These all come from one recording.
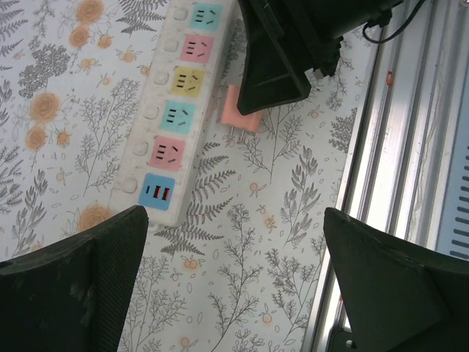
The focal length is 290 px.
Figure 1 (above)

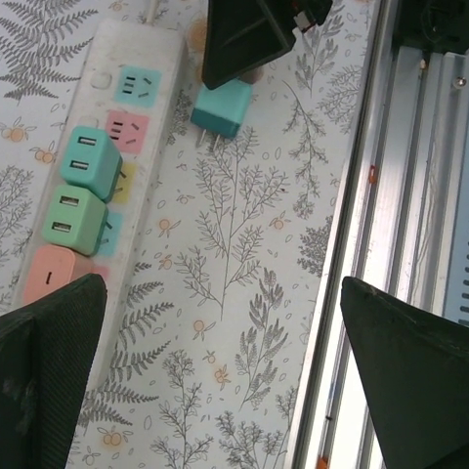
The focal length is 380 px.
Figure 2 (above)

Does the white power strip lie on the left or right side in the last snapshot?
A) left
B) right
A) left
